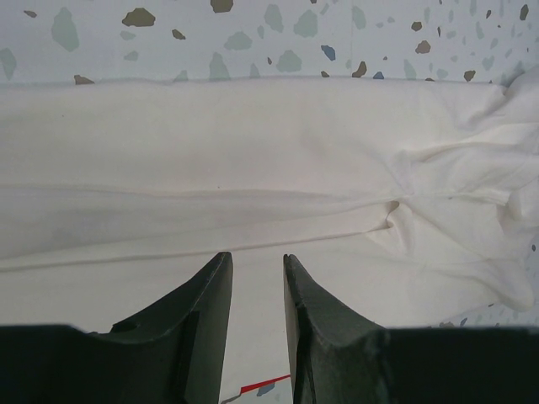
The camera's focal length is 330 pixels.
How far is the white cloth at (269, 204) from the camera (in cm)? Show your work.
Real span: about 25.0 cm
Edge pixels: (265, 80), (275, 376)
Span in the image = sqrt((275 - 265)^2 + (376 - 80)^2) = 296 px
Depth = focal length * real span / span in the image = 330 * 25.0 / 296 = 27.9 cm
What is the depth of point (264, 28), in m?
0.235
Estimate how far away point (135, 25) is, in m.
0.198
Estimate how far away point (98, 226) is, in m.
0.206
